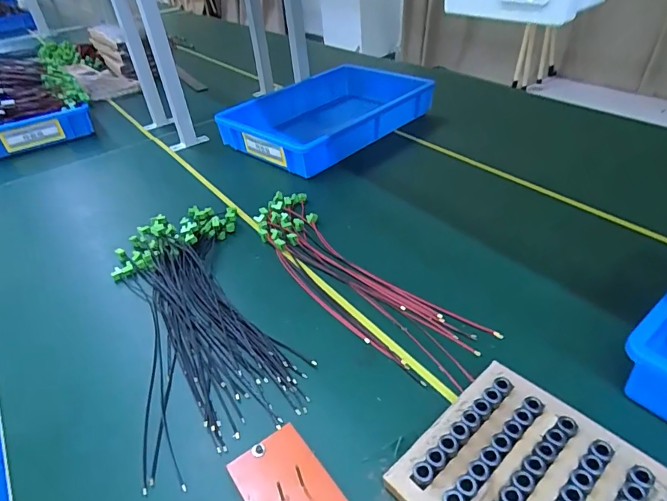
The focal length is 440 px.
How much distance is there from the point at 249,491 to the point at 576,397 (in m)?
0.35

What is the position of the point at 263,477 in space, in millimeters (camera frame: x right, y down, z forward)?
(-63, 205, 399)

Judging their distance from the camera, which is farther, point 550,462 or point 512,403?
point 512,403

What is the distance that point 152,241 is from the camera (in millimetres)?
667

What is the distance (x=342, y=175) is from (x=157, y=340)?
451 mm

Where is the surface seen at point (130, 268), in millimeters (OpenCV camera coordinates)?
(-293, 27, 640)

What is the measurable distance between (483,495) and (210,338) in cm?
34.0

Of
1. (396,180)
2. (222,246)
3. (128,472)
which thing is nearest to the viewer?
(128,472)

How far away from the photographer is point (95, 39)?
1233 mm

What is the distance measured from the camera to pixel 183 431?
1.466 feet

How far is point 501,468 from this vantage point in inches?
14.67

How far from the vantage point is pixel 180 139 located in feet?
3.15

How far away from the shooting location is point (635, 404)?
0.45m

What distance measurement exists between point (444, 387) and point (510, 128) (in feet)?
2.74

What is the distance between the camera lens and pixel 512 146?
1.13 m

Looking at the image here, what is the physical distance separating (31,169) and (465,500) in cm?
102.4

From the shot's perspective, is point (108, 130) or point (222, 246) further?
point (108, 130)

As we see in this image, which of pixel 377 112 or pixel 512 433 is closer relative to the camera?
pixel 512 433

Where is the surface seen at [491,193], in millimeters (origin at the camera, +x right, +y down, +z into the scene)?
(293, -105, 822)

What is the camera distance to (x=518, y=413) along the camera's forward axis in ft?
1.34

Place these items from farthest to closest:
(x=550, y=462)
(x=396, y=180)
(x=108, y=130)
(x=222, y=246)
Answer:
(x=108, y=130) → (x=396, y=180) → (x=222, y=246) → (x=550, y=462)

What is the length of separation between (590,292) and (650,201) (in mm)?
604

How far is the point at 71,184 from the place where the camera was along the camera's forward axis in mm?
920
